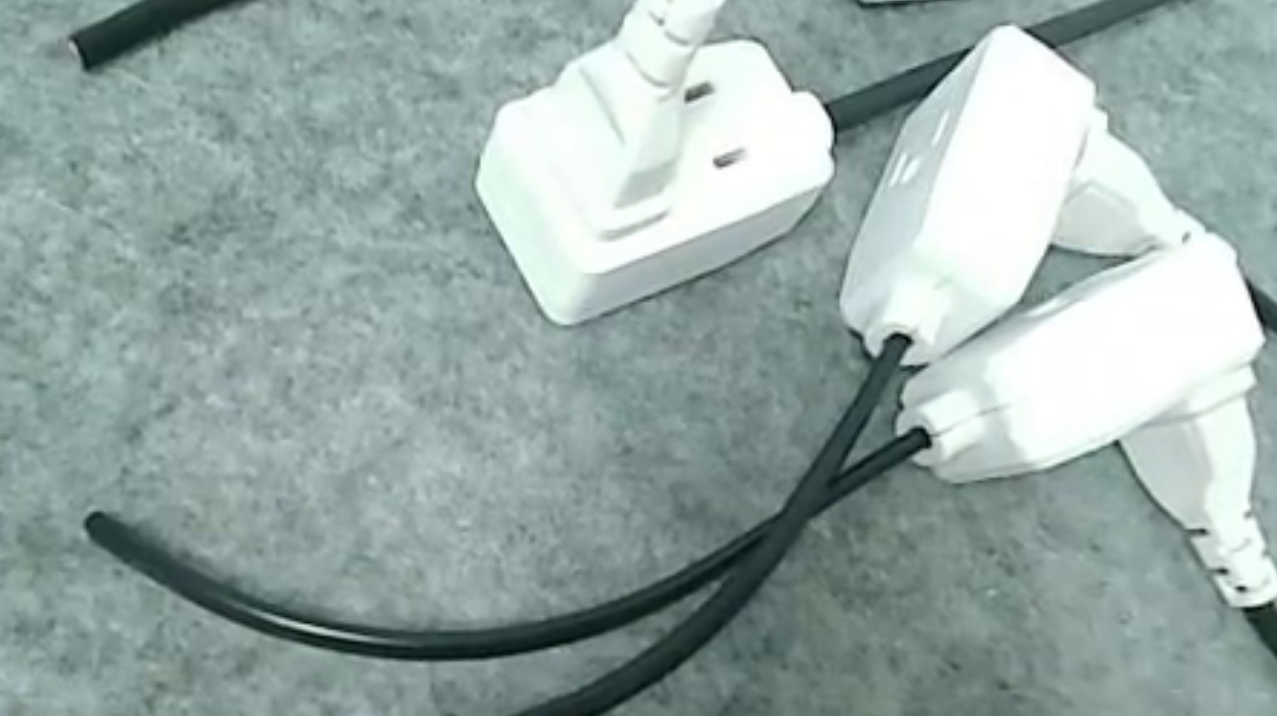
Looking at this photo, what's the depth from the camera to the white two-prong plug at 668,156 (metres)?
0.175 metres.
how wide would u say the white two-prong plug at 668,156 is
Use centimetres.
5.2 centimetres.
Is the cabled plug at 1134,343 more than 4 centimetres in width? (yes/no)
No.
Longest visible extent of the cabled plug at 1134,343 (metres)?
0.056 metres.
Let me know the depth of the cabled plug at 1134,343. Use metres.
0.191 metres.
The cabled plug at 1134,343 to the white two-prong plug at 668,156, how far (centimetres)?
7.5 centimetres.
